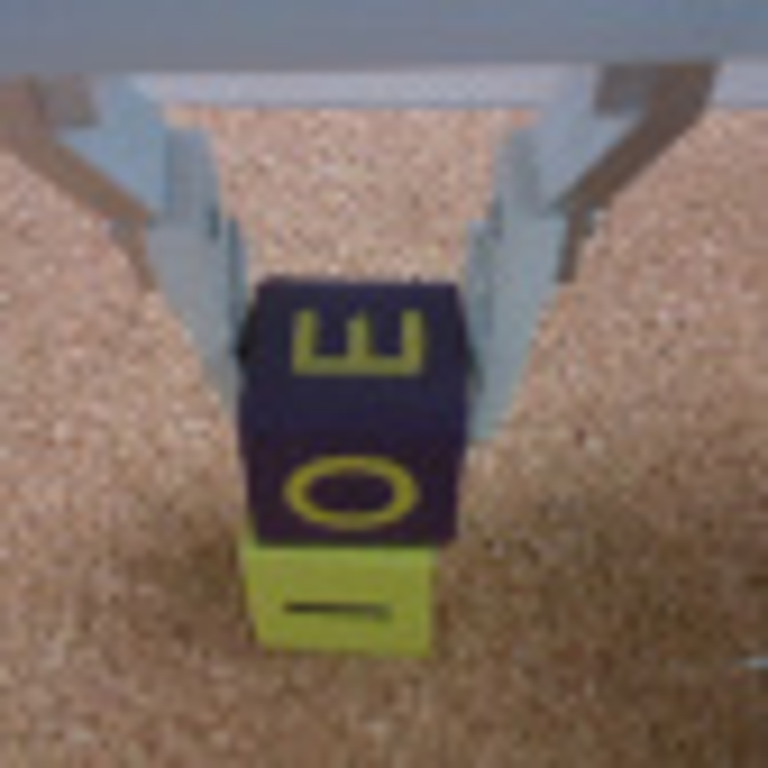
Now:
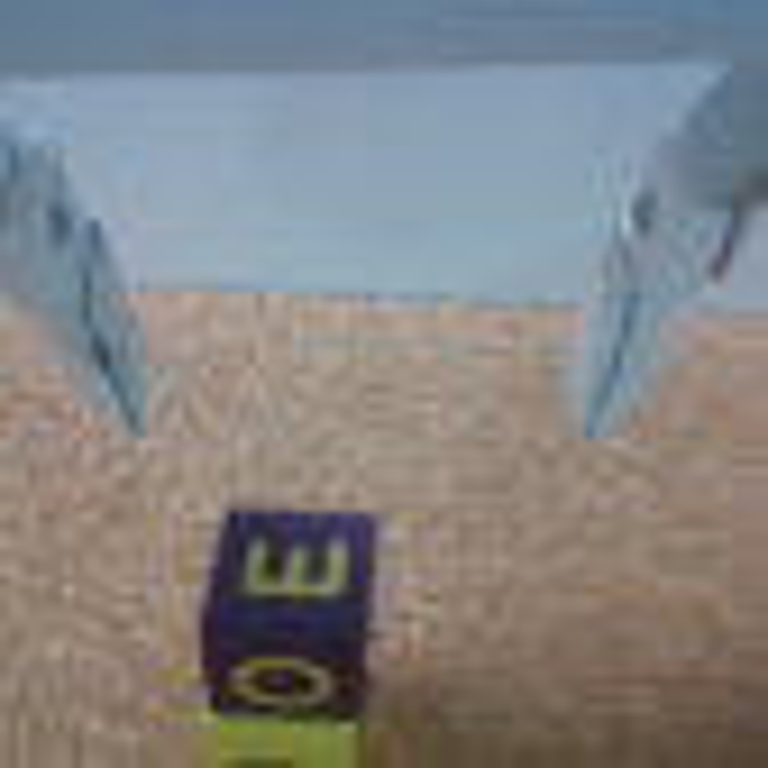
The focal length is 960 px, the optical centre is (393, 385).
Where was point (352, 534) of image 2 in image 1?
[426, 305]
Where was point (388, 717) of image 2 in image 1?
[466, 558]
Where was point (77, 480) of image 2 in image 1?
[65, 311]
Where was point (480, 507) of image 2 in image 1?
[551, 324]
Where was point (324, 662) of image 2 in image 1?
[405, 462]
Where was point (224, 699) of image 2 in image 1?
[273, 523]
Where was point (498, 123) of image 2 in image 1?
out of view
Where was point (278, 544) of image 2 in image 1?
[333, 314]
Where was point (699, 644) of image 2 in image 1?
out of view
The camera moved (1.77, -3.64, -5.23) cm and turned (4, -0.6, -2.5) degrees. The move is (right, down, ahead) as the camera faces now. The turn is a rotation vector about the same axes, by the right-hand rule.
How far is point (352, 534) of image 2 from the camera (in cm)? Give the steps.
Same point in image 1: (426, 305)
Lens distortion: small
With the camera's turn undone = (426, 305) rotated by (-4, 0.6, 2.5) degrees = (438, 374)
Shift in y = 374 - 534 = -160 px
Pixels from centre = 374 - 385 = -11 px
Depth = (focal length * move down - pixels from centre * move ahead) / shift = (960 * (-3.64) - (-11) * (-5.23)) / (-160) = (-3494.4 - 57.53) / (-160) = -3551.93 / (-160) = 22.2 cm
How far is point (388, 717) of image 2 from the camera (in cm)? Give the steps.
Same point in image 1: (466, 558)
Lens distortion: small
With the camera's turn undone = (466, 558) rotated by (-4, 0.6, 2.5) degrees = (468, 632)
Shift in y = 632 - 717 = -85 px
Pixels from centre = 632 - 385 = 247 px
Depth = (focal length * move down - pixels from centre * move ahead) / shift = (960 * (-3.64) - 247 * (-5.23)) / (-85) = (-3494.4 - (-1291.81)) / (-85) = -2202.59 / (-85) = 25.9 cm
